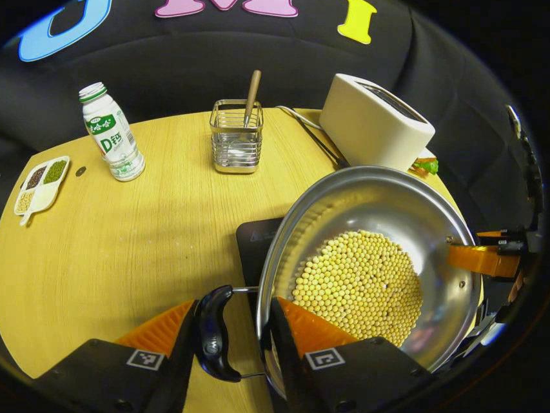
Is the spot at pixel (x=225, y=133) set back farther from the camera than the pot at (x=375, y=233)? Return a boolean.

True

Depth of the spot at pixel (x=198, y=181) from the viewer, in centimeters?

Approx. 31cm.

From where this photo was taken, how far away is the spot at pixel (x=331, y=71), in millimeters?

Approx. 453mm.

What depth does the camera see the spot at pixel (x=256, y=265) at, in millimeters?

Approx. 191mm.

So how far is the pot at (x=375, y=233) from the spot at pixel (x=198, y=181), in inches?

Approx. 11in.

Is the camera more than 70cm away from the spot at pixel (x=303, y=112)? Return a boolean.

False

